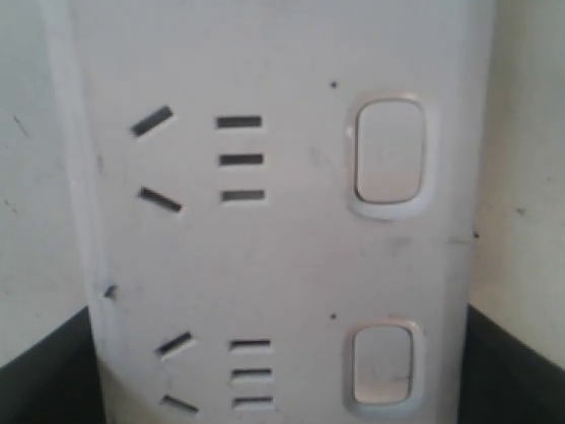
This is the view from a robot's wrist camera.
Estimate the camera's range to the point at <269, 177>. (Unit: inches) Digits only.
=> 2.9
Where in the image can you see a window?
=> window not found
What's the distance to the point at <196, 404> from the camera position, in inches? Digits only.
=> 2.9
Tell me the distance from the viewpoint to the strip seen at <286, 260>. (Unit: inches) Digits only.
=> 3.1
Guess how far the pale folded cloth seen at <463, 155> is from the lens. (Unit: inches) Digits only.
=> pale folded cloth not found
